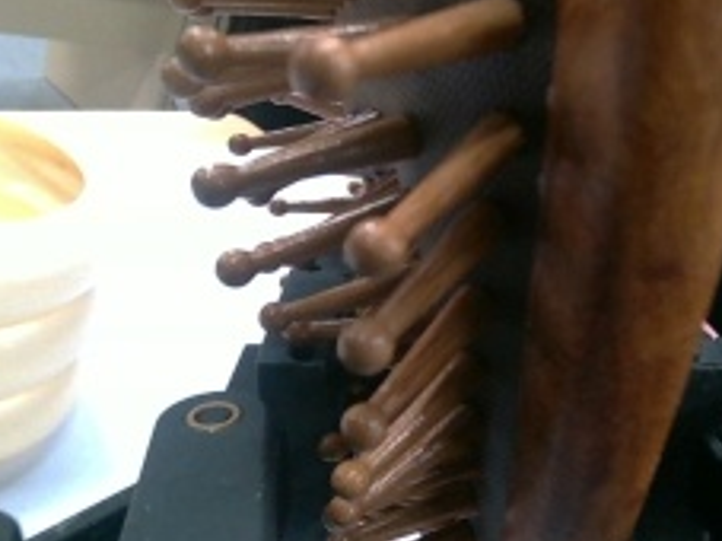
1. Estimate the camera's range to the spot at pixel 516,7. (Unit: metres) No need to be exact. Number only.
0.06
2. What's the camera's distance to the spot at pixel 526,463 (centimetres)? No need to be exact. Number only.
7
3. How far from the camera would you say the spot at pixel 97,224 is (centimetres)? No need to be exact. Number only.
23
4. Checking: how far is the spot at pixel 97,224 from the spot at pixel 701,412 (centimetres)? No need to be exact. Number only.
20
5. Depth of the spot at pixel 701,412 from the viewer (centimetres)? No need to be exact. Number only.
8
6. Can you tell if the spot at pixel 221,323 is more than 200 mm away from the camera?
Yes.
